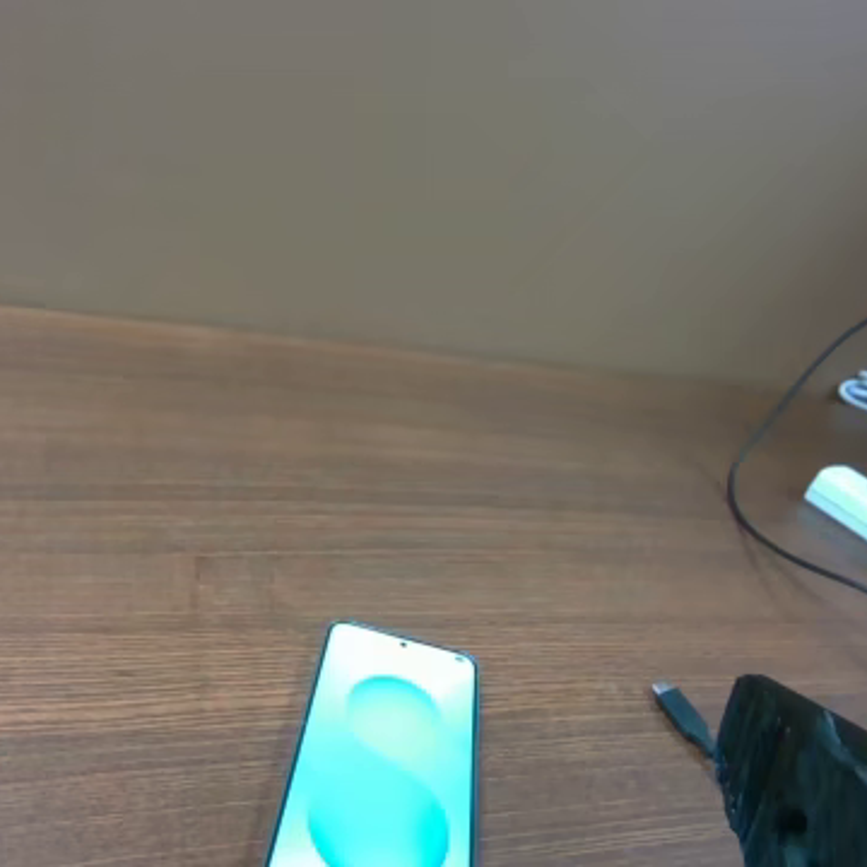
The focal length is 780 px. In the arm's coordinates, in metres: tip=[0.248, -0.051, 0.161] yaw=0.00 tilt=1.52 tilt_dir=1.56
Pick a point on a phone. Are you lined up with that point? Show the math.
Phone: pixel (379, 807)
Where the gripper would land, going straight down: below the picture
Offset right in the picture ≈ 0.048 m
Offset up in the picture ≈ 0.111 m
Picture right, in the arm's axes = (cos(yaw), sin(yaw)) = (cos(0.00), sin(0.00)) = (1.000, 0.000)
Picture up, in the arm's axes = (-sin(yaw), cos(yaw)) = (0.000, 1.000)
Move = offset right * picture right + offset up * picture up = 0.048 * (1.000, 0.000) + 0.111 * (0.000, 1.000) = (0.048, 0.111) m
Target = tip + move = (0.248, -0.051) + (0.048, 0.111) = (0.296, 0.060) m
Distance to move = sqrt(0.048^2 + 0.111^2) = 0.121 m
Lined up (within 0.02 m)? 0.121 >= 0.02, so no
